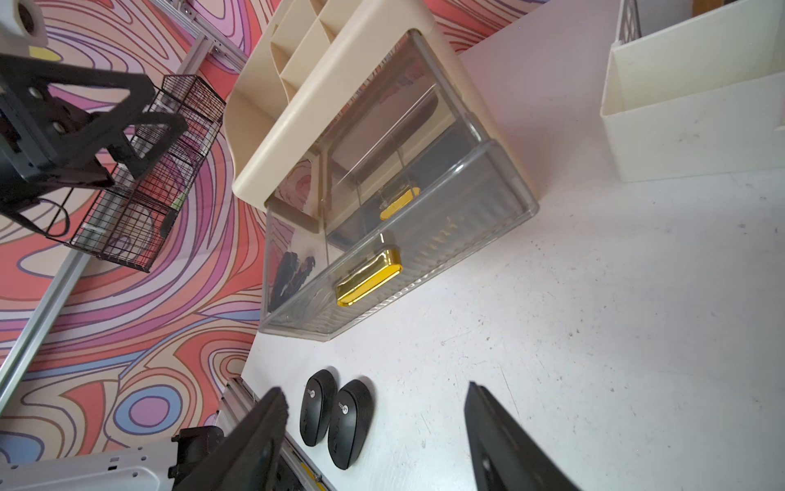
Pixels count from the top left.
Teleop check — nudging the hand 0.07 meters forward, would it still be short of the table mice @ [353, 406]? Yes.
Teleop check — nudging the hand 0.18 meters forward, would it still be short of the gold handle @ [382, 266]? No.
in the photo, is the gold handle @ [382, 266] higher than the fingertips Yes.
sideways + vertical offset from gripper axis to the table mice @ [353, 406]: To line the gripper up with the table mice @ [353, 406] in its own frame, it should move 0.036 meters left and 0.248 meters down.
